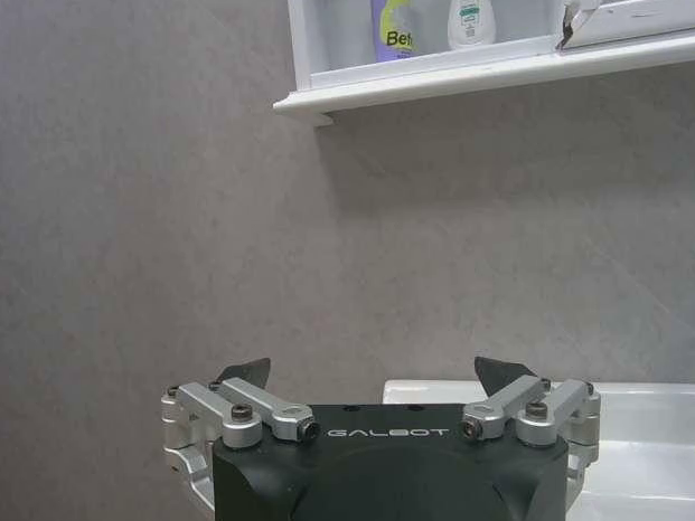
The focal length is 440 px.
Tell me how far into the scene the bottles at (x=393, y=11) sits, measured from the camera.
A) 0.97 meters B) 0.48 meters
B
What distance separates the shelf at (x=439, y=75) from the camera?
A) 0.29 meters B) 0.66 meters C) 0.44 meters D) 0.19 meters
C
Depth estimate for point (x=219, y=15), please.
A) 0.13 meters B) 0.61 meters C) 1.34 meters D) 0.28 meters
B
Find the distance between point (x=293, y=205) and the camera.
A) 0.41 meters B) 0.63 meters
B
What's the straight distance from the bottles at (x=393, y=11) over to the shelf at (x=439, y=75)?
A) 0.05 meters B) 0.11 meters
B
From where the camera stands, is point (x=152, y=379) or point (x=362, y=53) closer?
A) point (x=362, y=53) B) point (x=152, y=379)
A
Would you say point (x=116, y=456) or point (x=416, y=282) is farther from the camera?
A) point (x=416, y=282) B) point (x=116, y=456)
B
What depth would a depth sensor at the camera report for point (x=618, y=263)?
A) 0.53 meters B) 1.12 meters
A
